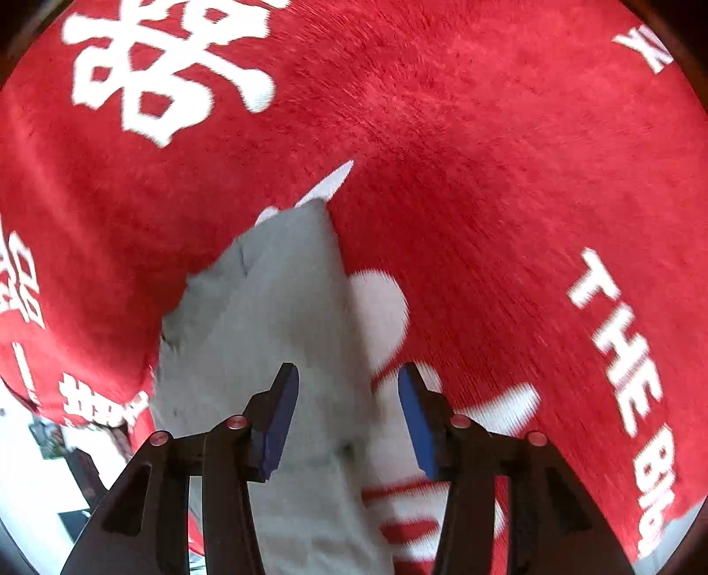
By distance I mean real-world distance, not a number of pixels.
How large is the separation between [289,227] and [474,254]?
5.32 inches

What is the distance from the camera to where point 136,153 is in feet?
0.439

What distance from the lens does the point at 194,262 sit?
0.267m

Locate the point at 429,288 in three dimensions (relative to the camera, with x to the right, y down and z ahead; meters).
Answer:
(0.045, -0.007, 0.151)

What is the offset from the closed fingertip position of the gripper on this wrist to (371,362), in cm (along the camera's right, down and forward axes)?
(1.2, 0.1, 3.3)

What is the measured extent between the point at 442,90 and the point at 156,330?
0.452 metres

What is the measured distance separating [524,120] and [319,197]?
0.540 feet

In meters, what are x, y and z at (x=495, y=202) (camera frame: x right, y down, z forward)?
(0.085, -0.057, 0.136)

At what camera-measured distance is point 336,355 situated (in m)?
0.165

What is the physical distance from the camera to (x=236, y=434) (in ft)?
0.238

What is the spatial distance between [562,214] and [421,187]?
0.299ft

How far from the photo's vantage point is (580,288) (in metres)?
0.107

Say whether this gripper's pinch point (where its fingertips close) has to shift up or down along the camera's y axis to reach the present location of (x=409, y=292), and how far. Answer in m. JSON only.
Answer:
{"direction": "up", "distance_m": 0.041}

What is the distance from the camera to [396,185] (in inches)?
6.71

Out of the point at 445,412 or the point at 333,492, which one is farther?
the point at 333,492

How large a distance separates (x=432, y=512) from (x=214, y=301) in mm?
271

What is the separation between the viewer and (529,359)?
11.7cm

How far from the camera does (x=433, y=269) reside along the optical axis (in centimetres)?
15.2

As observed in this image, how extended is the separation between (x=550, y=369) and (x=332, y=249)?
0.506 ft

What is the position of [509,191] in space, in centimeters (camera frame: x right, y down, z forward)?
(9.4, -6.4, 13.2)

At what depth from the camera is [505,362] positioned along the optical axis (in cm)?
12.4

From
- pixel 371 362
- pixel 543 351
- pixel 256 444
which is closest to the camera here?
pixel 256 444

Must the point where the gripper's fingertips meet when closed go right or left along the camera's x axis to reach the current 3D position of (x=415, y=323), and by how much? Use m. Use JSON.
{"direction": "right", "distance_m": 0.036}

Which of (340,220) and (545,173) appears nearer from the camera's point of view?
(545,173)

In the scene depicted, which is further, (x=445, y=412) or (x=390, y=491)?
(x=390, y=491)

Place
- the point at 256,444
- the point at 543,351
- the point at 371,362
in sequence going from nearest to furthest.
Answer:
1. the point at 256,444
2. the point at 543,351
3. the point at 371,362

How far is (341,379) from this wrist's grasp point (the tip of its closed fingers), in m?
0.034
